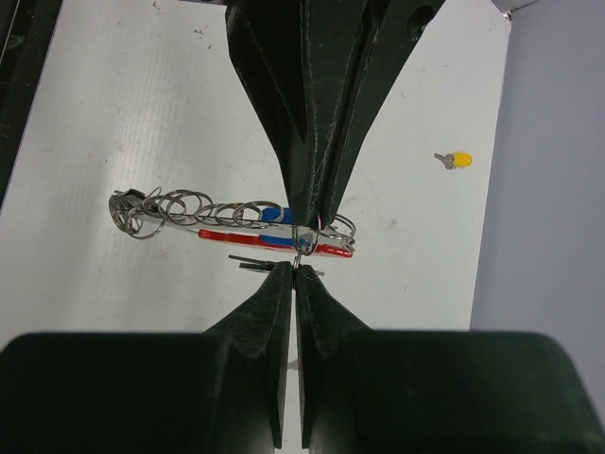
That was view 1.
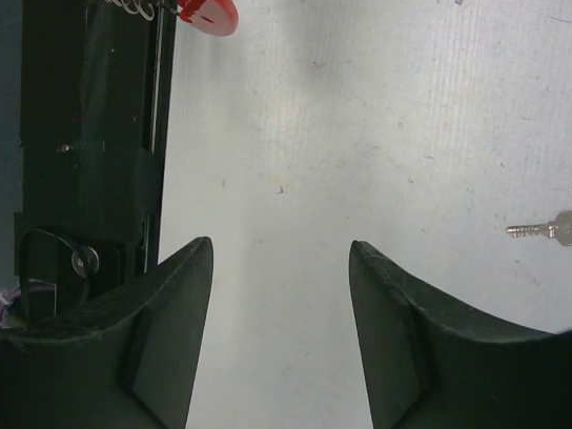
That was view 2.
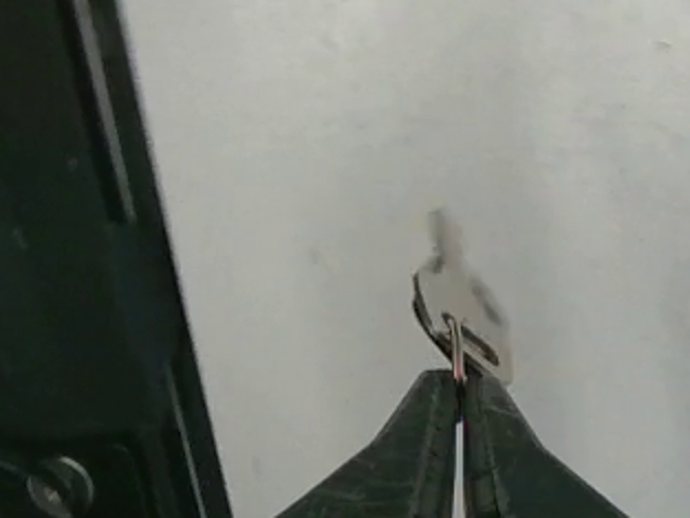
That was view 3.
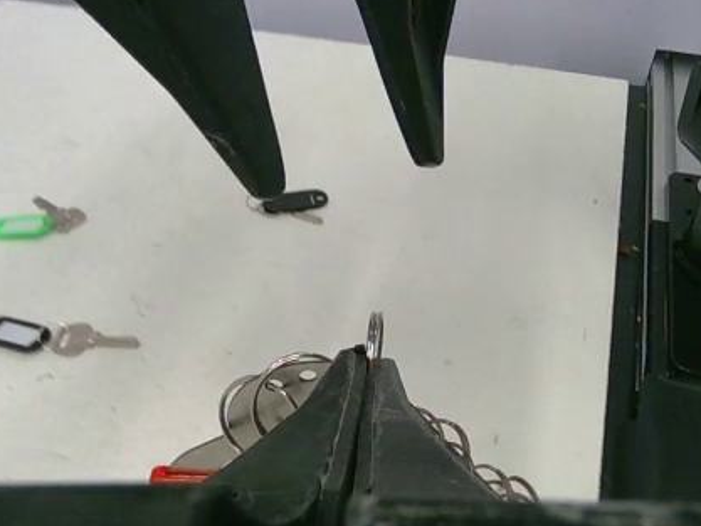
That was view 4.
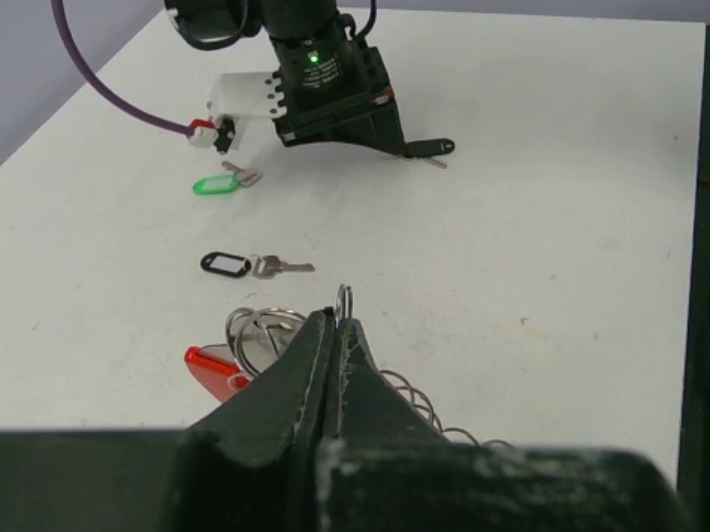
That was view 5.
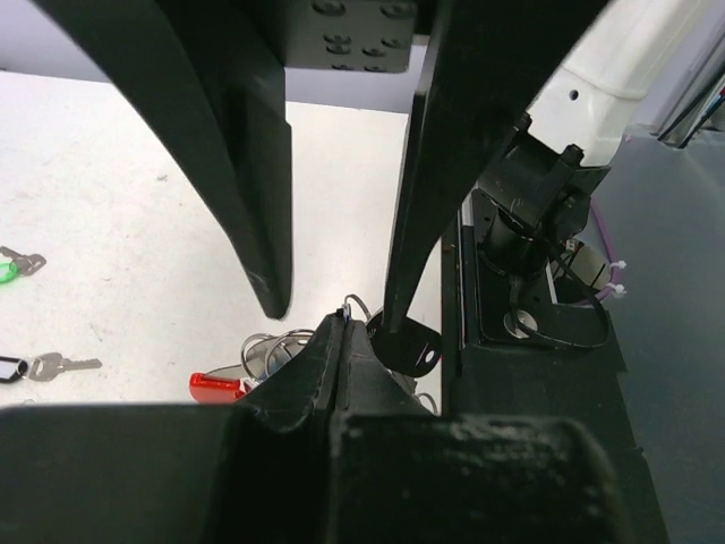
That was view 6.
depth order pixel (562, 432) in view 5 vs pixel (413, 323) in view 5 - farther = pixel (413, 323) in view 5
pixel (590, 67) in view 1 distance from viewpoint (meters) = 0.632
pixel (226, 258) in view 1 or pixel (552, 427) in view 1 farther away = pixel (226, 258) in view 1
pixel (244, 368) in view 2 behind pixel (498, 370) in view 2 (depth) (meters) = 0.321
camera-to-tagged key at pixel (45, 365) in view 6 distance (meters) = 0.358
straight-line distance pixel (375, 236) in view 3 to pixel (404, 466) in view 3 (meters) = 0.236
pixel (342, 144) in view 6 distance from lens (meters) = 0.559
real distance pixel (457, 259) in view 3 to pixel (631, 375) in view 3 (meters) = 0.081
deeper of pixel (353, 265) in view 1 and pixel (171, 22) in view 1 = pixel (353, 265) in view 1
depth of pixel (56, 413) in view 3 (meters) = 0.389
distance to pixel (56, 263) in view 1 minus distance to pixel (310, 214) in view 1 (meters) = 0.155
